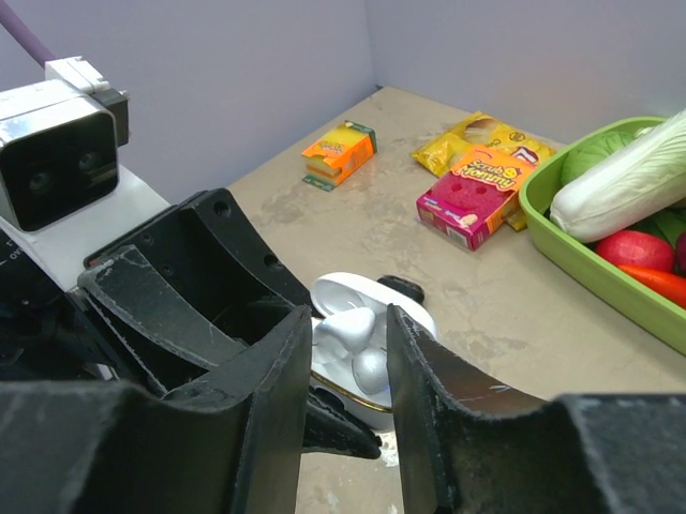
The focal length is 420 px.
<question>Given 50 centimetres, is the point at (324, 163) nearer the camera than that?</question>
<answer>No</answer>
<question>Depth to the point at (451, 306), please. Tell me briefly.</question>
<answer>52.6 centimetres or so.</answer>
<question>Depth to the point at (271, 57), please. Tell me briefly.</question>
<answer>Looks like 76.0 centimetres.</answer>
